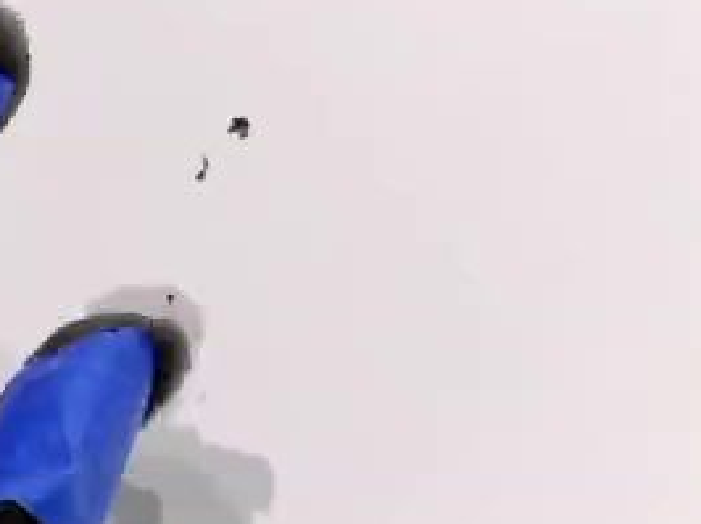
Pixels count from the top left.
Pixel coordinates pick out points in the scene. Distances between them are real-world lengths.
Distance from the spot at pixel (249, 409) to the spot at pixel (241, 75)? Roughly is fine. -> Roughly 2 inches.
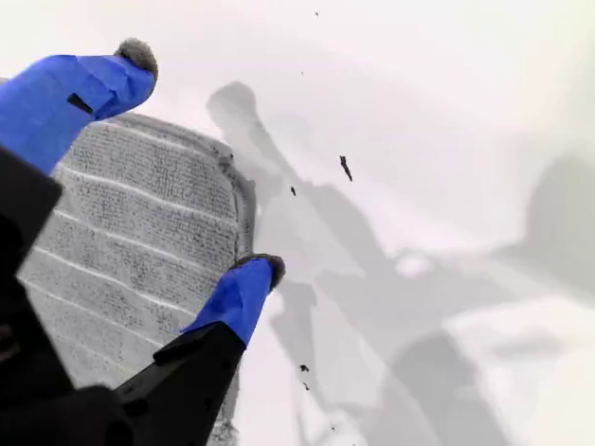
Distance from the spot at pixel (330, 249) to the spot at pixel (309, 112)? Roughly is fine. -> Roughly 2 inches.
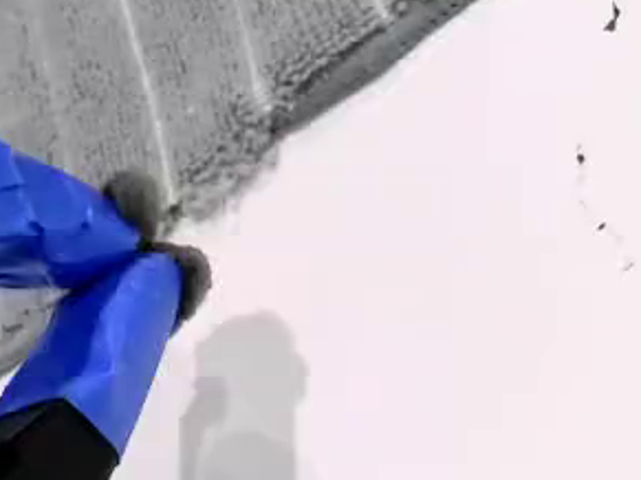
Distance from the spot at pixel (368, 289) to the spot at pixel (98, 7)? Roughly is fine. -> Roughly 3 inches.
